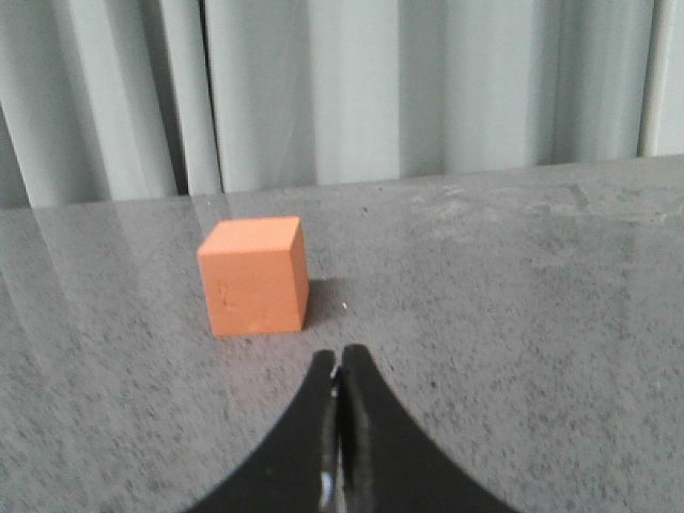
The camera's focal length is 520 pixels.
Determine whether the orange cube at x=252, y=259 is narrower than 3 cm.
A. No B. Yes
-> A
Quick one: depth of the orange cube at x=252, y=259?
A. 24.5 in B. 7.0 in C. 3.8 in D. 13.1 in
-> D
